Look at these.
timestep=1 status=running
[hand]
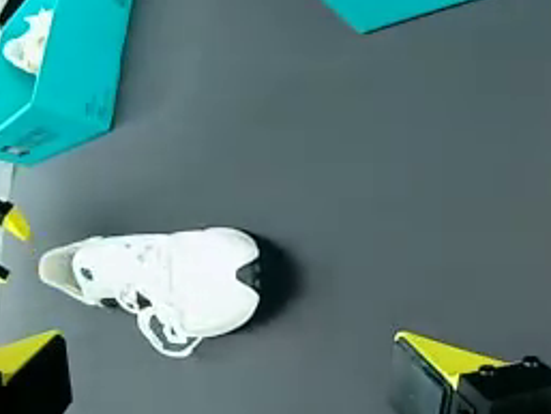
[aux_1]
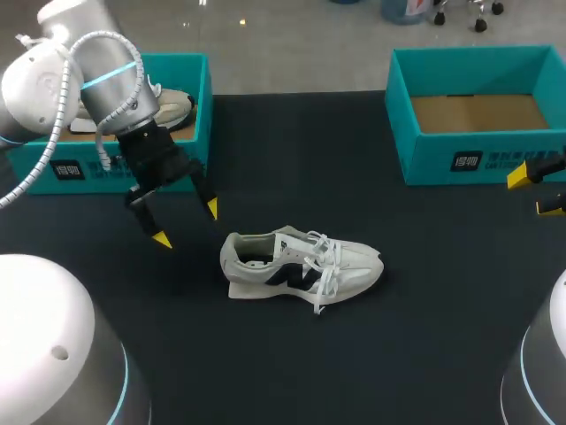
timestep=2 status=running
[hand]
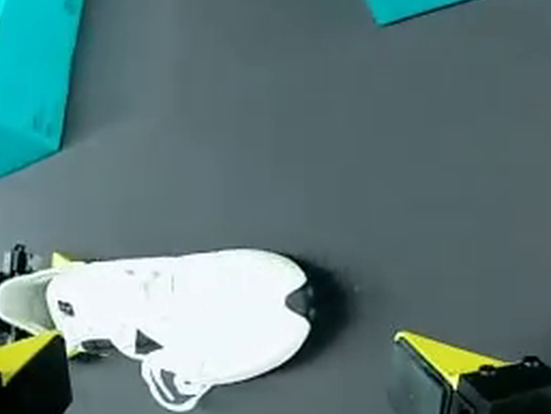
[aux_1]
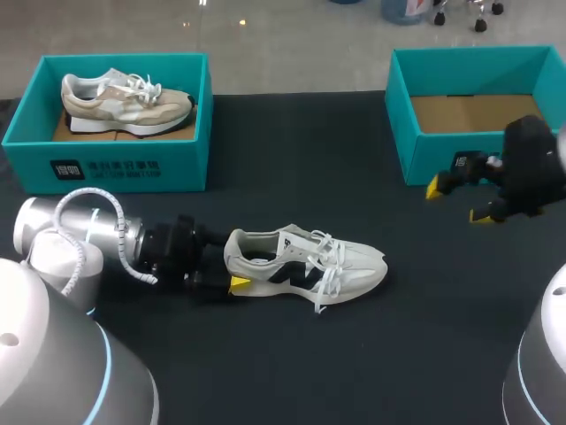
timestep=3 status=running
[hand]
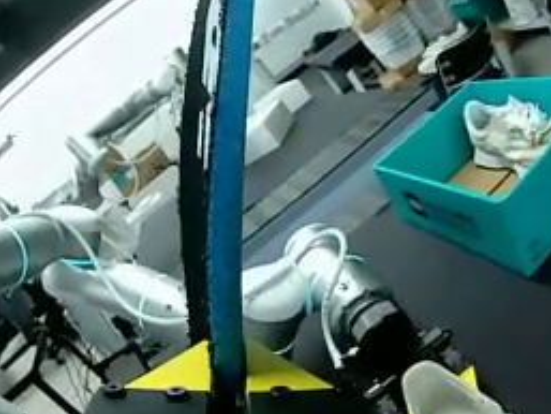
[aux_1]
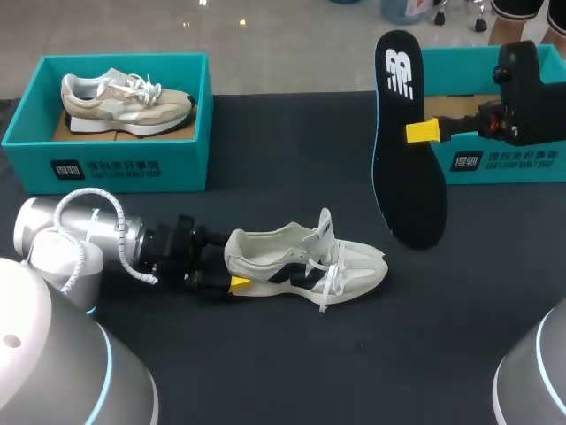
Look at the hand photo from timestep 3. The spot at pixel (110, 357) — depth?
205.4cm
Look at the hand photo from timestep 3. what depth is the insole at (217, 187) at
9.1cm
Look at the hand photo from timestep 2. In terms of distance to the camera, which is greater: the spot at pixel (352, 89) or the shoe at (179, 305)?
the spot at pixel (352, 89)
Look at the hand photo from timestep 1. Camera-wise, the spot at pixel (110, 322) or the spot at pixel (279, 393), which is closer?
the spot at pixel (279, 393)
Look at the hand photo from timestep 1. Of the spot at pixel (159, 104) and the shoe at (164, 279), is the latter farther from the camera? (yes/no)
no
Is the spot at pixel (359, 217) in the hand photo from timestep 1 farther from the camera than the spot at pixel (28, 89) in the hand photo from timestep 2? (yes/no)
no
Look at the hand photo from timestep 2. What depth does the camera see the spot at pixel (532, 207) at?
28.5cm
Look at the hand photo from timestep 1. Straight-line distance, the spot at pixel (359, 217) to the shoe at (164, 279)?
18.4cm
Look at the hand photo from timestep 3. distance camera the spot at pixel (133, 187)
448.0cm
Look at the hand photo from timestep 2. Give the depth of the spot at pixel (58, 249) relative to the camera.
50.6cm
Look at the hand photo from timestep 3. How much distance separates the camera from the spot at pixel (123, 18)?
433.9cm
